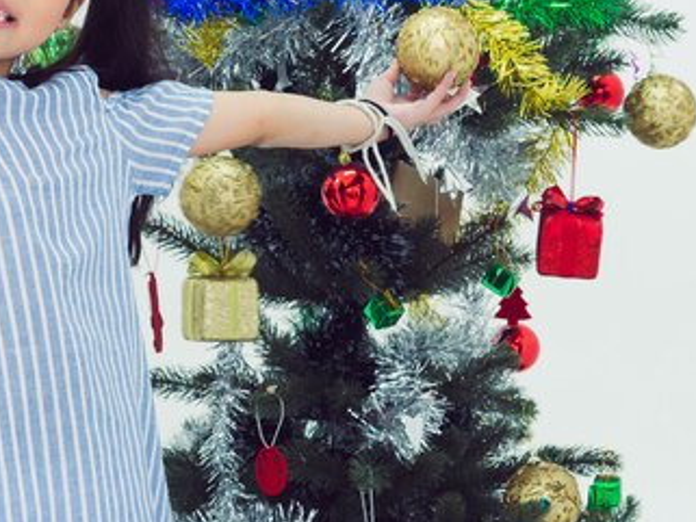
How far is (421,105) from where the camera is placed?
51.1 inches

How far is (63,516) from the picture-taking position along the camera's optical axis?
3.35ft

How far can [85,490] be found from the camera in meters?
1.03

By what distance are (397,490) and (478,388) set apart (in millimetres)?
117

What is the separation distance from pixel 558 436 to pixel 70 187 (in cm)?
127

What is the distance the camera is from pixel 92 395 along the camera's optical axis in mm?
1046

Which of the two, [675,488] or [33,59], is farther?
[675,488]

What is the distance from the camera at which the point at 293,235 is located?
146 cm

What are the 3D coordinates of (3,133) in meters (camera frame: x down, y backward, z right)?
(-0.08, -1.06, -0.21)

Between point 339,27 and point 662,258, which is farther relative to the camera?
point 662,258

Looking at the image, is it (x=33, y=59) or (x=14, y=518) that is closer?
(x=14, y=518)

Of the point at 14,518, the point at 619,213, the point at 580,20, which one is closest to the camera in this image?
the point at 14,518

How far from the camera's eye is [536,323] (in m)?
2.24

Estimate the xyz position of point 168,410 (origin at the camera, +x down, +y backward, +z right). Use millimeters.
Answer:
(180, -2072, -217)

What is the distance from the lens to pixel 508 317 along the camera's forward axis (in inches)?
62.8

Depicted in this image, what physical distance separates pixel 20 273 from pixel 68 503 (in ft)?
0.46

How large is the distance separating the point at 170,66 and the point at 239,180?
0.11 meters

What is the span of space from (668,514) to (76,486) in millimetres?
1389

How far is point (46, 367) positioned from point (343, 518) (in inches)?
21.9

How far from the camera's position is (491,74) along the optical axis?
1.43m

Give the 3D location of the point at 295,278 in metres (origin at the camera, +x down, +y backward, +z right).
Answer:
(0.02, -1.50, -0.05)

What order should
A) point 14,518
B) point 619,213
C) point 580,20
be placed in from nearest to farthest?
1. point 14,518
2. point 580,20
3. point 619,213

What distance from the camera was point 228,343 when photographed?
4.96 ft
